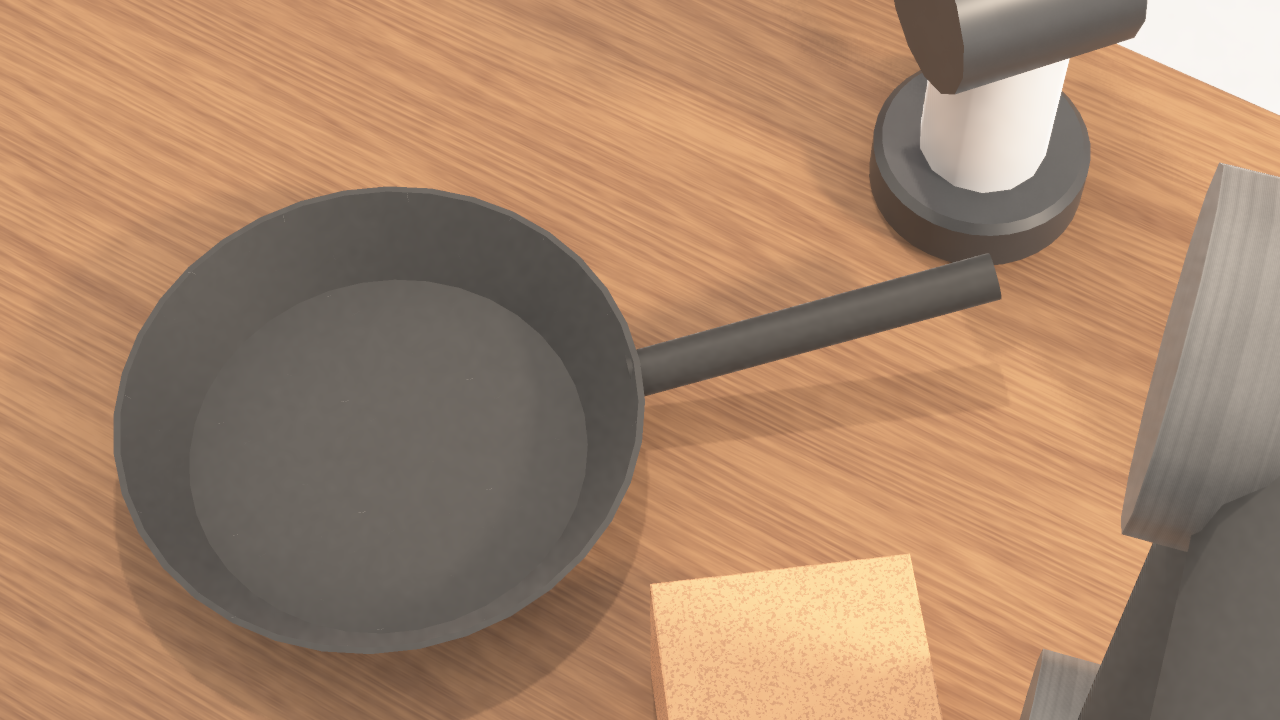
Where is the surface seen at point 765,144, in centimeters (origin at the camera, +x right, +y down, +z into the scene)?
(6.3, -10.9, 118.9)

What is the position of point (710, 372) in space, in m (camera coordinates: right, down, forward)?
(0.032, 0.006, 1.076)

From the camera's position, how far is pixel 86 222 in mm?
1169

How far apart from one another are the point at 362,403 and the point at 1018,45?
1.139 feet

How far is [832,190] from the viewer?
1175 millimetres

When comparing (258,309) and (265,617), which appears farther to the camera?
(258,309)

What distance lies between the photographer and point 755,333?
1.070 metres

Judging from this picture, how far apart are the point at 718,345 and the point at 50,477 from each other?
0.318 meters

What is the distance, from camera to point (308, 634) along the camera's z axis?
1.026 m

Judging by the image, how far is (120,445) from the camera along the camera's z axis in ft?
3.464

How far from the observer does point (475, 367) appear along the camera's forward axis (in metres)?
1.121

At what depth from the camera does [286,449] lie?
1.100m

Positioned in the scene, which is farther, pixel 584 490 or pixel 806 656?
pixel 584 490

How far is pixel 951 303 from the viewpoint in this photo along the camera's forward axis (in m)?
1.066

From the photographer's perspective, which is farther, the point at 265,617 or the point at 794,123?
the point at 794,123

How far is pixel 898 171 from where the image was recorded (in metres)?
1.138

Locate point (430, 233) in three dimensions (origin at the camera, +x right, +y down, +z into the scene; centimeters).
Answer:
(-10.1, -6.1, 113.2)

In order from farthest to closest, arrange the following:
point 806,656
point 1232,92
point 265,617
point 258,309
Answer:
1. point 1232,92
2. point 258,309
3. point 265,617
4. point 806,656

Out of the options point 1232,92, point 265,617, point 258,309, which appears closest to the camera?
point 265,617

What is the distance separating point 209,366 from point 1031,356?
39.1cm

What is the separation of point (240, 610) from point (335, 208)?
0.207 meters

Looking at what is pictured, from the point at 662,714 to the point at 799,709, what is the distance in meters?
0.071

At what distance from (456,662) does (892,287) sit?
259 millimetres
